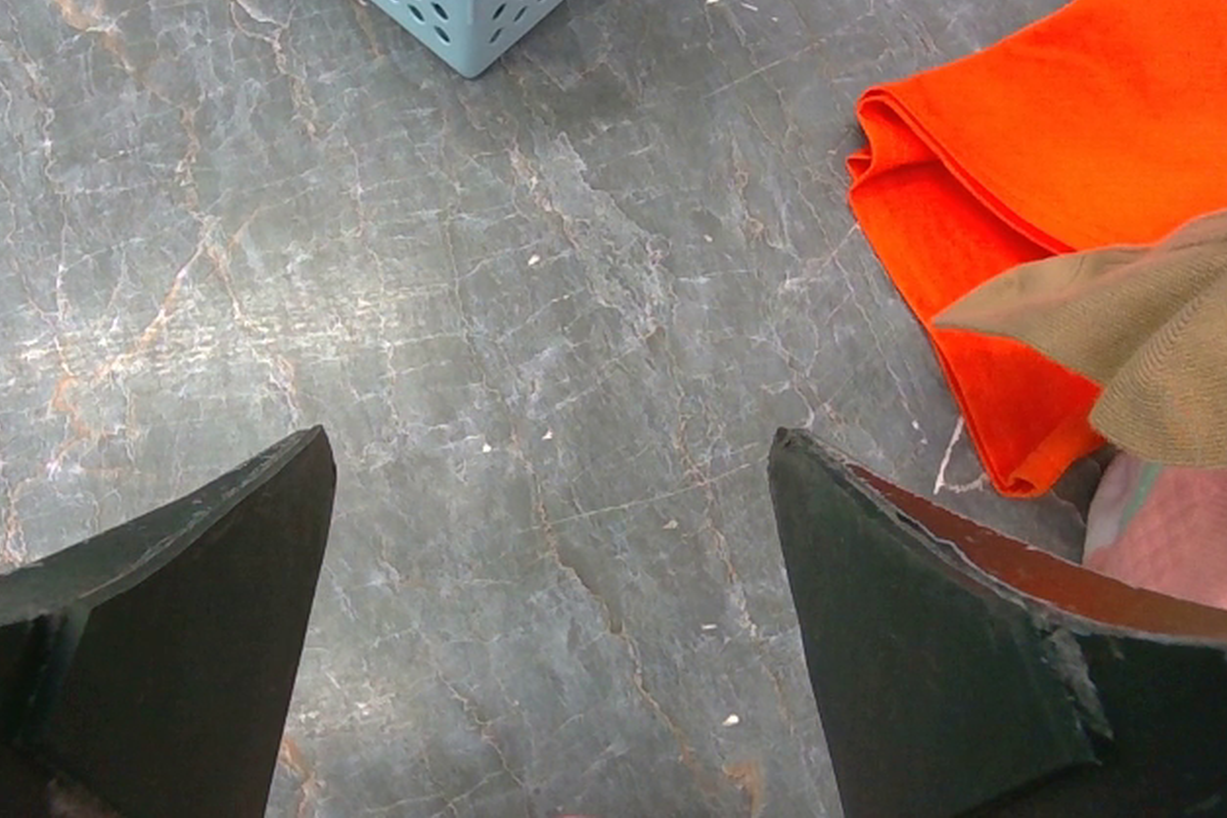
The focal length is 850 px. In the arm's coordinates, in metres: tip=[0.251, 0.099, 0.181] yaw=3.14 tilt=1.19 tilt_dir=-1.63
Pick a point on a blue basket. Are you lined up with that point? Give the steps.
Blue basket: at (468, 0)
Going straight down, the gripper lands at: (492, 531)
Error right in the image ≈ -0.016 m
Error up in the image ≈ 0.179 m
Image right, in the arm's axes = (cos(yaw), sin(yaw)) = (cos(3.14), sin(3.14)) = (-1.000, 0.002)
Image up, in the arm's axes = (-sin(yaw), cos(yaw)) = (-0.002, -1.000)
Move = error right × image right + error up × image up = -0.016 × (-1.000, 0.002) + 0.179 × (-0.002, -1.000) = (0.016, -0.179) m
Target = tip + move = (0.251, 0.099) + (0.016, -0.179) = (0.267, -0.080) m
Distance to move = √(0.016² + (-0.179)²) = 0.180 m
Lined up (within 0.02 m)? 0.180 ≥ 0.02, so no
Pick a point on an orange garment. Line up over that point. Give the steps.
Orange garment: at (1194, 85)
Going straight down, the gripper lands at: (492, 531)
Error right in the image ≈ 0.284 m
Error up in the image ≈ 0.178 m
Image right, in the arm's axes = (cos(yaw), sin(yaw)) = (cos(3.14), sin(3.14)) = (-1.000, 0.002)
Image up, in the arm's axes = (-sin(yaw), cos(yaw)) = (-0.002, -1.000)
Move = error right × image right + error up × image up = 0.284 × (-1.000, 0.002) + 0.178 × (-0.002, -1.000) = (-0.284, -0.177) m
Target = tip + move = (0.251, 0.099) + (-0.284, -0.177) = (-0.033, -0.078) m
Distance to move = √((-0.284)² + (-0.177)²) = 0.335 m
Lined up to begin with (within 0.02 m)? 0.335 ≥ 0.02, so no
